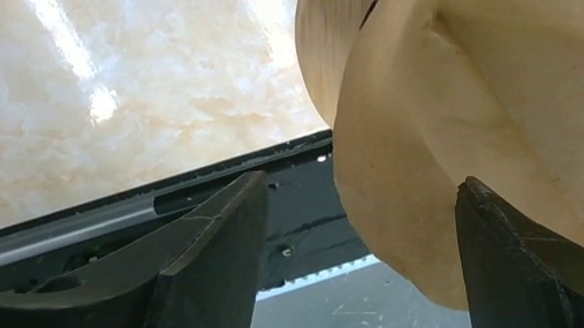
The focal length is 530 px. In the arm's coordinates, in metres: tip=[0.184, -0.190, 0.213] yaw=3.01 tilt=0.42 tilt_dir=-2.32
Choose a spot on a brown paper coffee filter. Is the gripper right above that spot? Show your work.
Brown paper coffee filter: pixel (544, 20)
Where the gripper would land: (355, 181)
Offset right in the picture ≈ 0.063 m
Offset up in the picture ≈ 0.038 m
Picture right, in the arm's axes = (cos(yaw), sin(yaw)) = (cos(3.01), sin(3.01)) = (-0.991, 0.131)
Picture up, in the arm's axes = (-sin(yaw), cos(yaw)) = (-0.131, -0.991)
Move = offset right * picture right + offset up * picture up = 0.063 * (-0.991, 0.131) + 0.038 * (-0.131, -0.991) = (-0.067, -0.029) m
Goal = tip + move = (0.184, -0.190) + (-0.067, -0.029) = (0.117, -0.219) m
Distance to move = sqrt((-0.067)^2 + (-0.029)^2) = 0.073 m
Lined up (within 0.02 m)? 0.073 >= 0.02, so no
